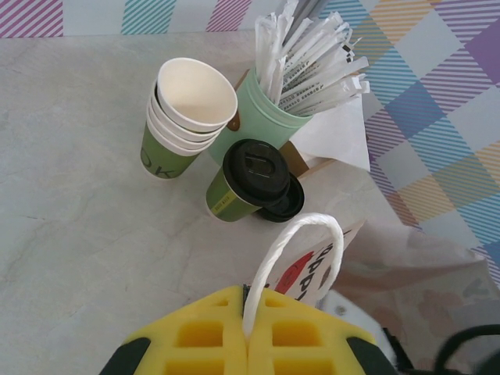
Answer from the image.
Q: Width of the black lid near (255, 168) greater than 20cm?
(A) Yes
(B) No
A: (B)
